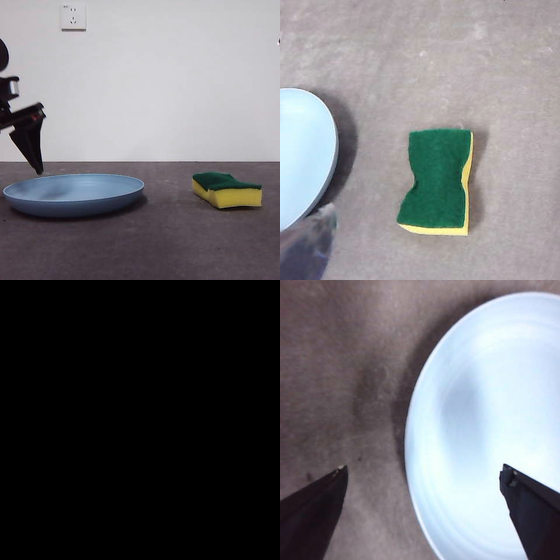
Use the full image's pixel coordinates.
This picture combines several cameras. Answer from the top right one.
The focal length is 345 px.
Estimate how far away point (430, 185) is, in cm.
33.5
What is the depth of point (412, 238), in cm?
35.4
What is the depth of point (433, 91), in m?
0.42
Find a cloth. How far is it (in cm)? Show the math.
Location: (435, 181)
Edge pixels: (432, 234), (438, 129)
Apparent size = sqrt((438 - 432)^2 + (234 - 129)^2) = 105 px
Actual size ≈ 10.4 cm
Depth = focal length * actual size / apparent size = 345 * 10.4 / 105 = 34.2 cm
